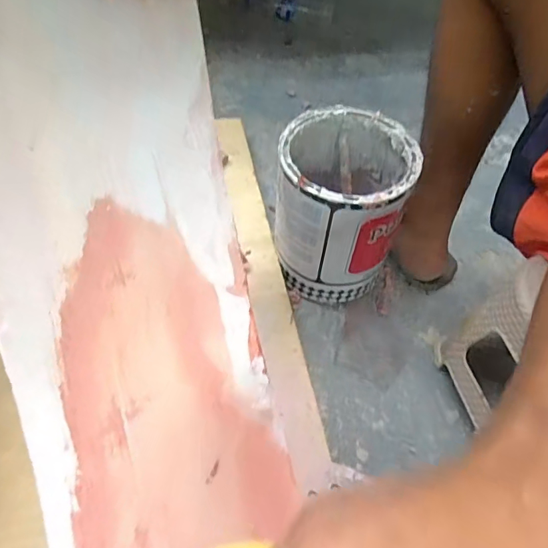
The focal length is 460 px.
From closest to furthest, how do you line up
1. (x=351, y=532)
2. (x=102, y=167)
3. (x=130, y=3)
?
(x=351, y=532)
(x=130, y=3)
(x=102, y=167)

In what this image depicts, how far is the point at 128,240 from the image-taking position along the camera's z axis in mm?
240

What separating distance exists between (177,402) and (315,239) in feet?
1.057

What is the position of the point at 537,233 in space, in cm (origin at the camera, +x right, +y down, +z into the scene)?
(28.2, -4.3, 48.8)

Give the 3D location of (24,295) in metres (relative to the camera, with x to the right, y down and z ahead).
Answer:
(-0.127, 0.011, 0.232)

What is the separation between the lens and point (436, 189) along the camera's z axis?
0.580m

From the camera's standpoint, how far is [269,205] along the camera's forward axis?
765 mm

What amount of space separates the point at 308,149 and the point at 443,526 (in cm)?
54.6

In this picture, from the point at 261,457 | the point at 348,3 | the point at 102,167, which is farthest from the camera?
the point at 348,3

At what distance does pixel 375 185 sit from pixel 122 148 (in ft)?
1.562

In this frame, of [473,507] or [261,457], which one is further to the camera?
[261,457]

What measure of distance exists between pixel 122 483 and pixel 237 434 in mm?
65

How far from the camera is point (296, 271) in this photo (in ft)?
2.015

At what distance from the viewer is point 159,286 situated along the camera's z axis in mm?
249

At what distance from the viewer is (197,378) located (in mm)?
257

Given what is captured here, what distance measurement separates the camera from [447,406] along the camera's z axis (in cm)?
58.0

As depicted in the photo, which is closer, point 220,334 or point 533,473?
point 533,473

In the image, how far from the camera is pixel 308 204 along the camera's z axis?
507 millimetres

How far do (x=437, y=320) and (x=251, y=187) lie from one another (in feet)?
1.146

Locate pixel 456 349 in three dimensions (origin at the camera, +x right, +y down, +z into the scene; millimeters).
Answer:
(224, 93, 559)

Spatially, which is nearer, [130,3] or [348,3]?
[130,3]

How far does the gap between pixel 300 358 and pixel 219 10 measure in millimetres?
928

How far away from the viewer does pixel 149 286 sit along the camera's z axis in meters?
0.247
